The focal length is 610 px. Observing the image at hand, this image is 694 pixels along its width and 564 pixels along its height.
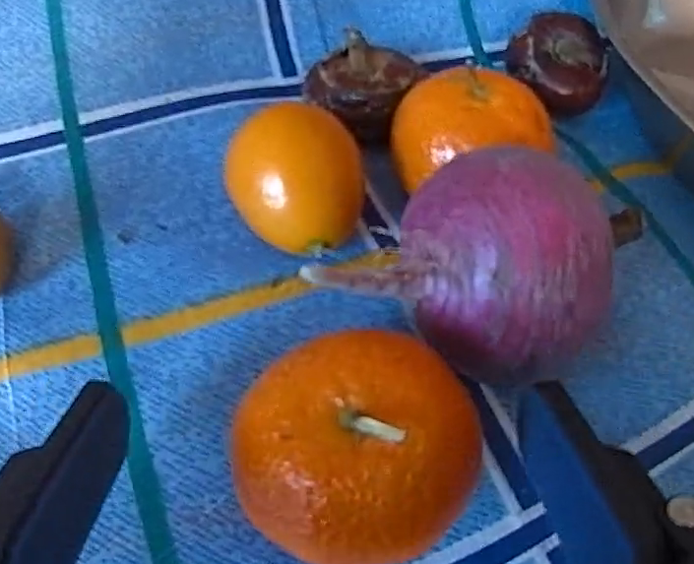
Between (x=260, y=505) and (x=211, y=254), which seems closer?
(x=260, y=505)

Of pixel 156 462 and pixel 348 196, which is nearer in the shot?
pixel 156 462

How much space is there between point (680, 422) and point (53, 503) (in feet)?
0.462

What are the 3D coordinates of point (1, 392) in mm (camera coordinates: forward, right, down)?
(128, -84, 28)

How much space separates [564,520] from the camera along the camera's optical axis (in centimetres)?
9.0

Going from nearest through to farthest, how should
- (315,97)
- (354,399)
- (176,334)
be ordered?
(354,399) < (176,334) < (315,97)

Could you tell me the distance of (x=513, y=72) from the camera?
0.674 feet

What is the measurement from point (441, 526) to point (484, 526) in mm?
25

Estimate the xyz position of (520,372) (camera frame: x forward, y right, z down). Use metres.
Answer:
(0.121, 0.036, 0.019)

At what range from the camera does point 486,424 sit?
0.448 ft

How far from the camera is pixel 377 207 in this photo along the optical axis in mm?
174

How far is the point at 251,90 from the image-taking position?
198mm

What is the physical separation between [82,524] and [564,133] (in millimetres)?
190

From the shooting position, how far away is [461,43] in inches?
8.88

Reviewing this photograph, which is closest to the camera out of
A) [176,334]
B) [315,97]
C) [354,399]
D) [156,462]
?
[354,399]

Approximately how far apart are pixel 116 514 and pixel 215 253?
0.074 metres

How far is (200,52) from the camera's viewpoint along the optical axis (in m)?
0.195

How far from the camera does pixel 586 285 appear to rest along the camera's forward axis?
0.111 m

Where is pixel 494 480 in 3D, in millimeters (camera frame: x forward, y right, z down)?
(128, 33, 45)

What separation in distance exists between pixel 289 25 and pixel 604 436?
0.558 ft

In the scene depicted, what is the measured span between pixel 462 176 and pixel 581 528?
2.87 inches

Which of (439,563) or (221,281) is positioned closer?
(439,563)

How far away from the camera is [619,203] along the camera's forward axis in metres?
0.178
